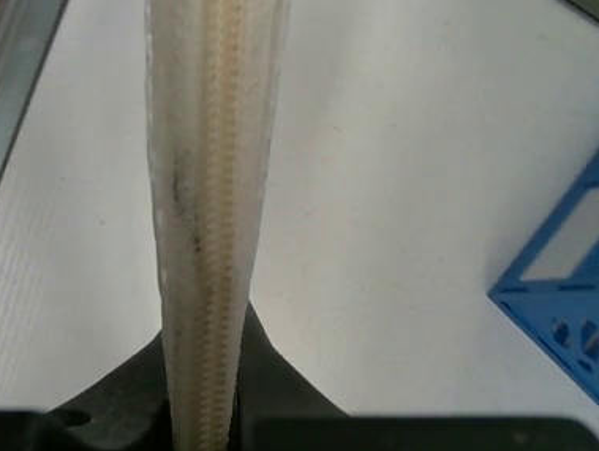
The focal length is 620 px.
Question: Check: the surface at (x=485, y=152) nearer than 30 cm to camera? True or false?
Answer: False

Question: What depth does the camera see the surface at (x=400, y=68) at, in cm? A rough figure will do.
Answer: 47 cm

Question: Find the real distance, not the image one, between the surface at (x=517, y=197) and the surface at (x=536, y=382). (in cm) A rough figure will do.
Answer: 14 cm

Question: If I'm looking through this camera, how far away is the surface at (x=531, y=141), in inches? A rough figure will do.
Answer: 19 in

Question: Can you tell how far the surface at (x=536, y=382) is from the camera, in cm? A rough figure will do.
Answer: 46 cm

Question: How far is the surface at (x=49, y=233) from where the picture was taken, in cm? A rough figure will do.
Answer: 39 cm

